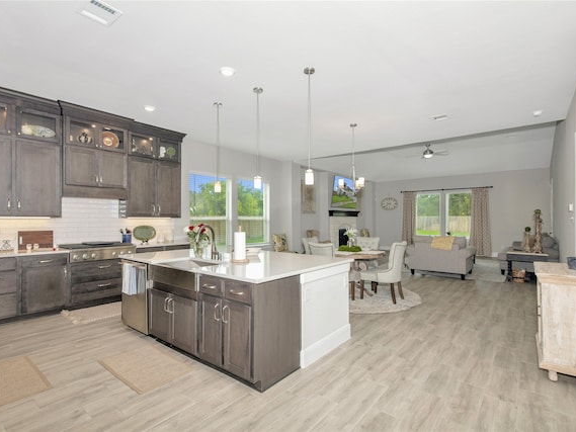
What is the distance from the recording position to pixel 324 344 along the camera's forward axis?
3.17 m

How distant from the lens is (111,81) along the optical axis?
3634 millimetres

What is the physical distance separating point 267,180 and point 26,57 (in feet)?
17.8

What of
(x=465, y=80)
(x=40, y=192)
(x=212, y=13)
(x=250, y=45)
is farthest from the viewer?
(x=40, y=192)

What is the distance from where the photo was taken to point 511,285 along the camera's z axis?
6231 millimetres

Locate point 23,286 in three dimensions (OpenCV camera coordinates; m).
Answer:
(-3.39, 0.91, 4.05)

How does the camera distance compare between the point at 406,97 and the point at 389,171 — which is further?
the point at 389,171

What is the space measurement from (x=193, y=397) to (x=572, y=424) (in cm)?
260

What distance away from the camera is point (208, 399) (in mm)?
2406

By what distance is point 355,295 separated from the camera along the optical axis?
544 cm

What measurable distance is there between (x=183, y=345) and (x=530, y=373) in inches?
123

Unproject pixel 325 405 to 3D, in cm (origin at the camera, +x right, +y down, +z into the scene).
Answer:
(27, 138, 234)

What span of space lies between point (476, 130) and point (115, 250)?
6327 mm

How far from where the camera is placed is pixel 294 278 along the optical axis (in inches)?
112

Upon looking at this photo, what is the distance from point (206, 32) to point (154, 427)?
3.01 metres

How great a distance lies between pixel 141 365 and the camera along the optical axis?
9.57ft

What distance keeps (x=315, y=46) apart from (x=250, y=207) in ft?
16.9

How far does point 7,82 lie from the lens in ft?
12.2

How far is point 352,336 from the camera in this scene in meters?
3.65

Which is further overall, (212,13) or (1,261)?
(1,261)

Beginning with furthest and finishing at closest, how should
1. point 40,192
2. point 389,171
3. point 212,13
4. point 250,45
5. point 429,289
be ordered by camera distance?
point 389,171
point 429,289
point 40,192
point 250,45
point 212,13

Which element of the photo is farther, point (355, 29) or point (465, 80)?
point (465, 80)

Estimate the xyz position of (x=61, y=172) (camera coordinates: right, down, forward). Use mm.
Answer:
(-3253, -624, 4536)
